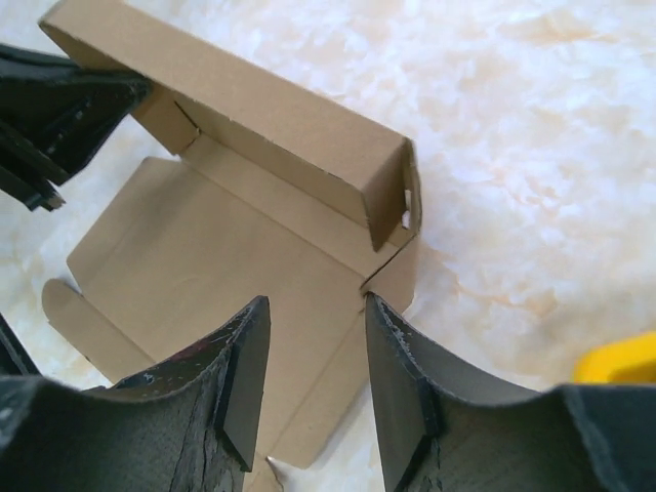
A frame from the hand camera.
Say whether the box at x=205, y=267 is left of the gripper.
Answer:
yes
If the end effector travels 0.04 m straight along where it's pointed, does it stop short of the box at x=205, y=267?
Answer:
yes
